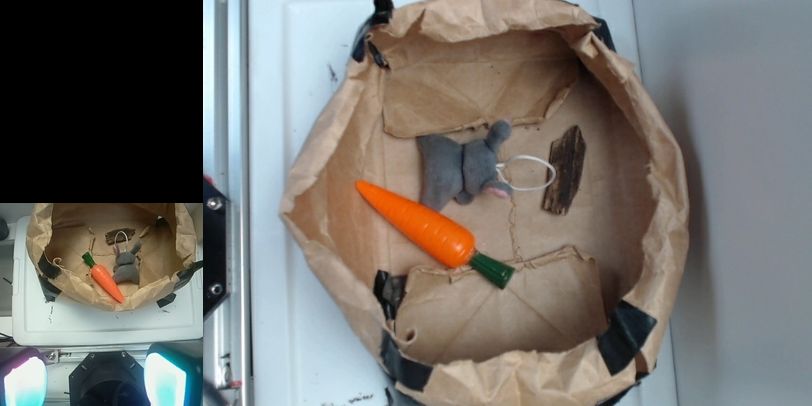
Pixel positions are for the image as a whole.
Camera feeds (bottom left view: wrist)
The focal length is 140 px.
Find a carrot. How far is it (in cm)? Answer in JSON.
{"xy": [105, 279], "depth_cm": 27.4}
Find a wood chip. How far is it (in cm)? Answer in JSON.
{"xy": [120, 235], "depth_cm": 29.5}
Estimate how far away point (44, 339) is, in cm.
28.5
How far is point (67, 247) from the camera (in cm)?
30.1
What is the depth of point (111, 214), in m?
0.29
